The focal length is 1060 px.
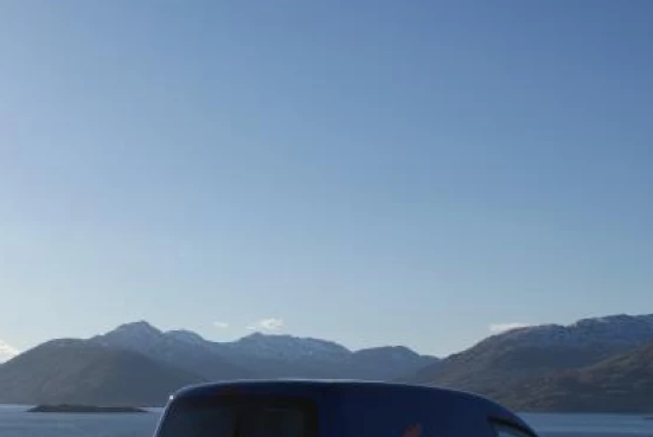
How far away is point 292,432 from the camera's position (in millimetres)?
7524

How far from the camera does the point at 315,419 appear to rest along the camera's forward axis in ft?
24.5

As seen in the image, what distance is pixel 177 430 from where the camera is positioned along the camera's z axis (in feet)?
26.3

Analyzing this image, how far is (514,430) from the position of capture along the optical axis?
379 inches

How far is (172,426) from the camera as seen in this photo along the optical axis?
8088mm

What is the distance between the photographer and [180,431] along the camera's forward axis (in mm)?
8001
